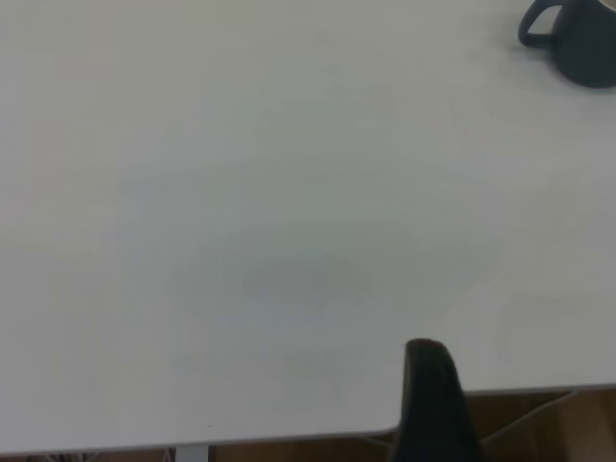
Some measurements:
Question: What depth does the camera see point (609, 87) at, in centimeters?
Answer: 56.1 centimeters

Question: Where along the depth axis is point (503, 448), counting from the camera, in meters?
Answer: 1.315 meters

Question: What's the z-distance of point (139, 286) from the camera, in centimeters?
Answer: 48.6 centimeters

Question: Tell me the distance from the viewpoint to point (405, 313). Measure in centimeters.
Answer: 47.3 centimeters

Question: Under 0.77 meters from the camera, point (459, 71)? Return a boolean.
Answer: True

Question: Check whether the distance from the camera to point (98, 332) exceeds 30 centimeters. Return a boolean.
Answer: True

